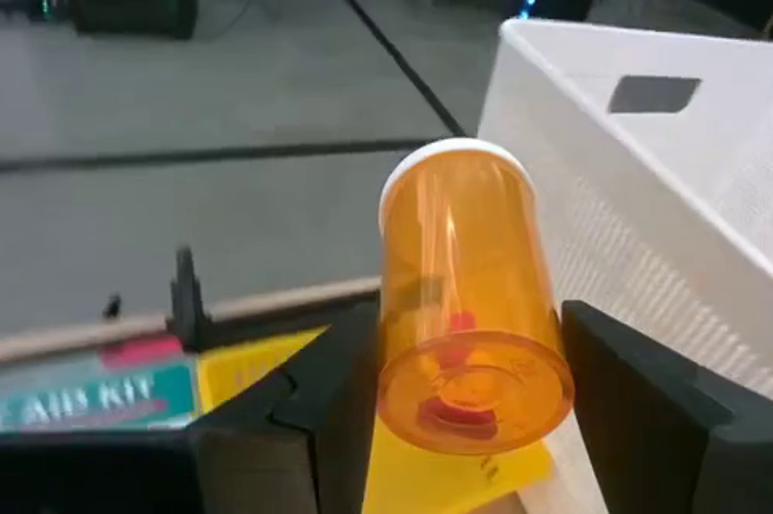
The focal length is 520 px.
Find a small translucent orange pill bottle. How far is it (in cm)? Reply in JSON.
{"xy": [464, 300], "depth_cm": 10.0}
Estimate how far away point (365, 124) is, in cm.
227.1
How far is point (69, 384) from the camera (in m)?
0.244
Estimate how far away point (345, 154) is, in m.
2.060
